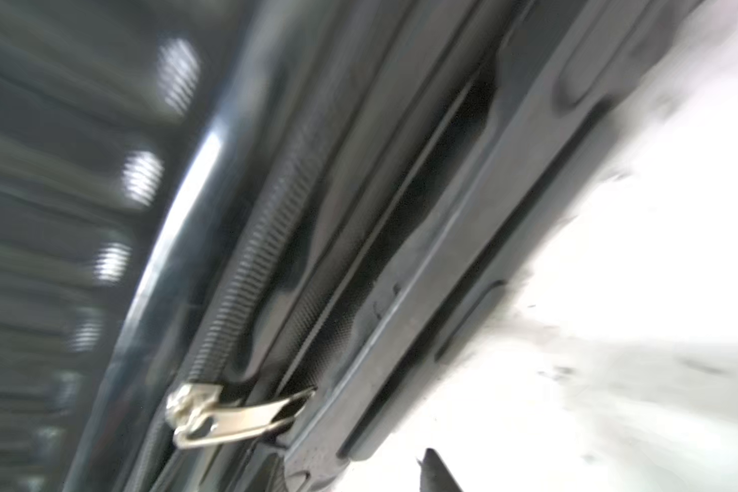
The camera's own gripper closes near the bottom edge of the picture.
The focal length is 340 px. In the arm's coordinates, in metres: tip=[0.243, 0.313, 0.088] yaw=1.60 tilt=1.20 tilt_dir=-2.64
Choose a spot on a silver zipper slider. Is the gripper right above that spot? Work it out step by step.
Silver zipper slider: at (207, 423)
Spot straight below the gripper: (488, 479)
Offset right in the picture ~ -0.023 m
Offset up in the picture ~ 0.011 m
Picture right, in the arm's axes = (cos(yaw), sin(yaw)) = (cos(1.60), sin(1.60)) = (-0.029, 1.000)
Picture up, in the arm's axes = (-sin(yaw), cos(yaw)) = (-1.000, -0.029)
Move = offset right * picture right + offset up * picture up = -0.023 * (-0.029, 1.000) + 0.011 * (-1.000, -0.029) = (-0.010, -0.023) m
New position = tip + move = (0.243, 0.313) + (-0.010, -0.023) = (0.233, 0.290) m
Distance to move = sqrt((-0.010)**2 + (-0.023)**2) = 0.025 m
Lined up (within 0.02 m)? 0.025 >= 0.02, so no
